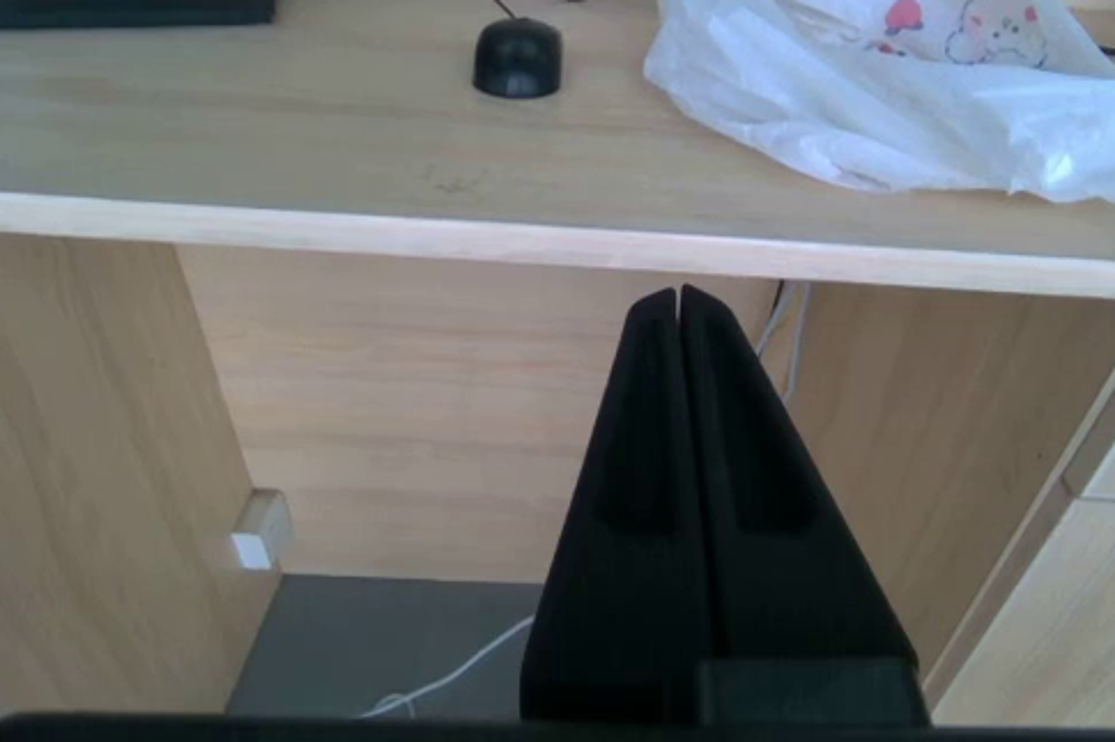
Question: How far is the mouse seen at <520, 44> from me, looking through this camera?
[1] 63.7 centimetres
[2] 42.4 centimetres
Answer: [2]

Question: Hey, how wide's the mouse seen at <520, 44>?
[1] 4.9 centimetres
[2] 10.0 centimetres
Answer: [1]

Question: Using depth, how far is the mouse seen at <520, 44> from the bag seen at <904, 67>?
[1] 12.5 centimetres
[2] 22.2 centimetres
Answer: [2]

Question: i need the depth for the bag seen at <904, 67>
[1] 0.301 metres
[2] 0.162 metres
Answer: [1]

